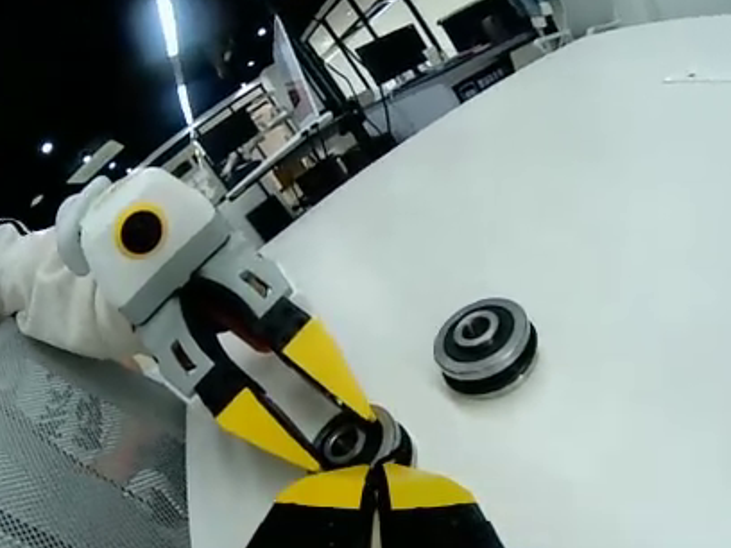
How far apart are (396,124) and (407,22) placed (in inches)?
98.28

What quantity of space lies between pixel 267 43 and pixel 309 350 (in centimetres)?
594.1

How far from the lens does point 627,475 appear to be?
81mm

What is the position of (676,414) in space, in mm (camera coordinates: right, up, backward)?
(99, -44, -84)

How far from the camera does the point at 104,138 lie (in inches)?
155.89

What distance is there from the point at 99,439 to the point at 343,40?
19.519 ft

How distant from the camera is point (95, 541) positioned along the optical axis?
0.452 ft

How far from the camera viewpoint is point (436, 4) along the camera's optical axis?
3411 mm

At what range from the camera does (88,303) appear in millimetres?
232

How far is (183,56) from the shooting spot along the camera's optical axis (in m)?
3.593

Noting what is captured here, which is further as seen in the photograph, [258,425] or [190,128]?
[190,128]

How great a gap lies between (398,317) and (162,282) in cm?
13.6

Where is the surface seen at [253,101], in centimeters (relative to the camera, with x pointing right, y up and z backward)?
(-174.3, 271.8, -533.3)

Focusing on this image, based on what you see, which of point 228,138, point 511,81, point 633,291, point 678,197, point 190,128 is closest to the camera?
point 633,291

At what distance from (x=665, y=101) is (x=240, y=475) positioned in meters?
0.448

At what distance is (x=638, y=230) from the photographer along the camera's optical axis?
0.158 m

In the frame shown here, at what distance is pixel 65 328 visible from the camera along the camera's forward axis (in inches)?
9.16

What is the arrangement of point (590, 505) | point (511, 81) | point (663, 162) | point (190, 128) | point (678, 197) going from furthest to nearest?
1. point (190, 128)
2. point (511, 81)
3. point (663, 162)
4. point (678, 197)
5. point (590, 505)

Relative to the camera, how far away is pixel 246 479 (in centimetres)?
17.6

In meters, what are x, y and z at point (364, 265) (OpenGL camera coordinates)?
(-0.001, 0.007, -0.313)

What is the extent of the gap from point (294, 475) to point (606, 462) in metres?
0.136

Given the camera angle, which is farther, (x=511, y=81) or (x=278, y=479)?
(x=511, y=81)

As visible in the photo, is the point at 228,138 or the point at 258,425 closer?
the point at 258,425
